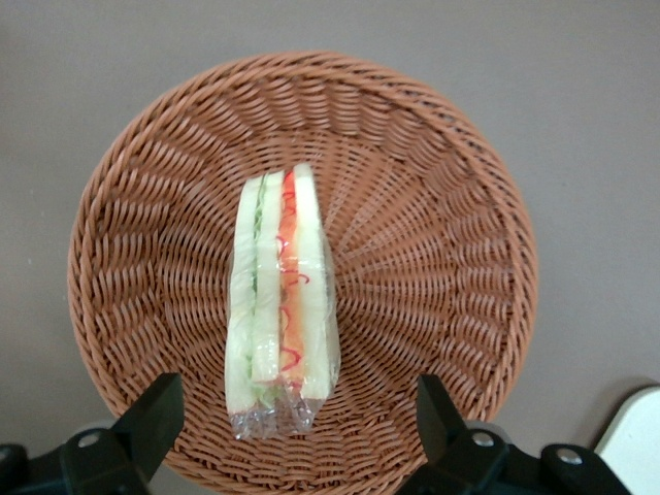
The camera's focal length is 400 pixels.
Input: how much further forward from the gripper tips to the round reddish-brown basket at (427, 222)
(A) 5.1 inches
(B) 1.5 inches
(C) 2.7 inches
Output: (A)
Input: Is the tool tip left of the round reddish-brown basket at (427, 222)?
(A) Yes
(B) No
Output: (A)
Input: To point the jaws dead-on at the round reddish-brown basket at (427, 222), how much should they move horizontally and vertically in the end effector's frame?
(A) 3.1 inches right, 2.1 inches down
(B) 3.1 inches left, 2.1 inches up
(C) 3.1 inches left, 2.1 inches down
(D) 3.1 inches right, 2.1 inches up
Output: (D)
